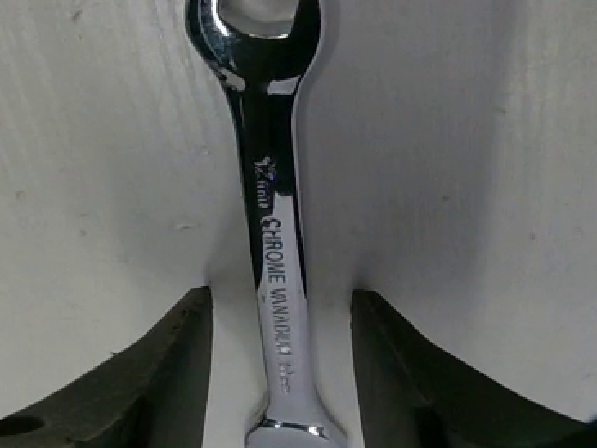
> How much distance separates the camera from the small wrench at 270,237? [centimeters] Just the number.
13.6
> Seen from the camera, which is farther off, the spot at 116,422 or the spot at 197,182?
spot at 197,182
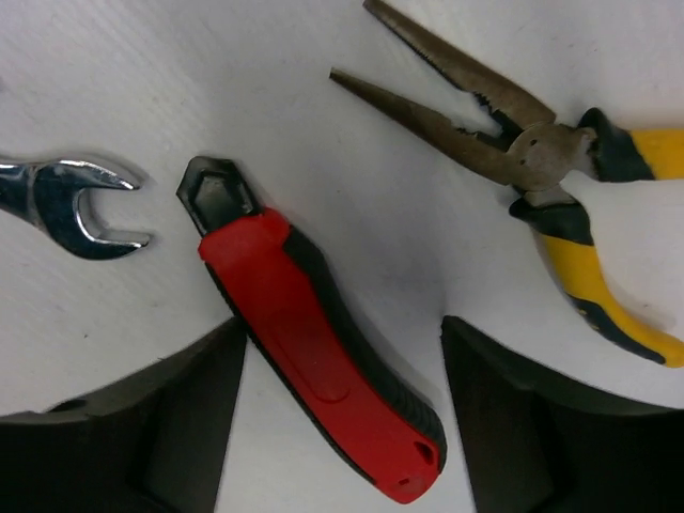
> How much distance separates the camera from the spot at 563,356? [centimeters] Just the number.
16.8
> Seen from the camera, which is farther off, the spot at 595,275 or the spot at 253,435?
spot at 253,435
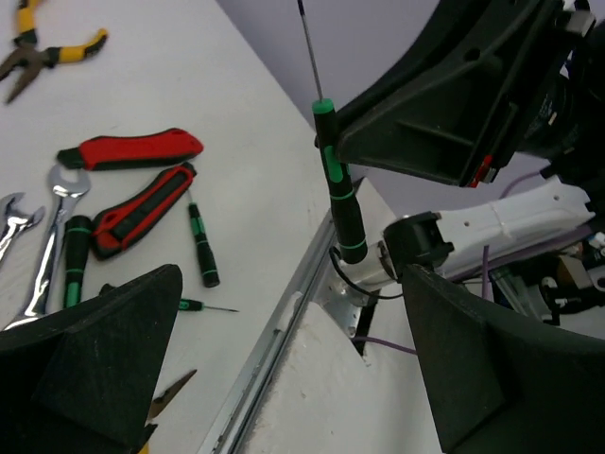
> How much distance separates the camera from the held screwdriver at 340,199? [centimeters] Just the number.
18.8
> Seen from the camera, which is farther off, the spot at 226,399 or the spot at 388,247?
spot at 388,247
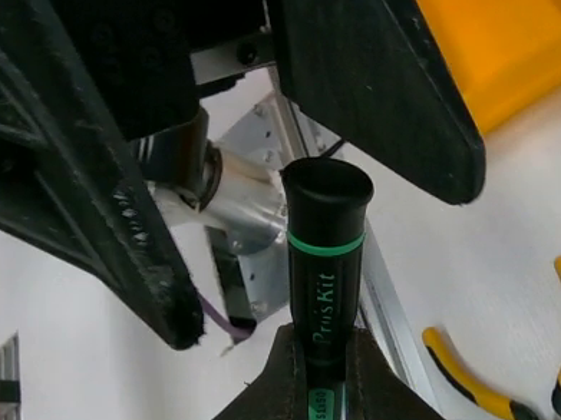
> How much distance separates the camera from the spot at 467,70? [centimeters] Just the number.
40.4
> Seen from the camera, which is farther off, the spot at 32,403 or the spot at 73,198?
spot at 32,403
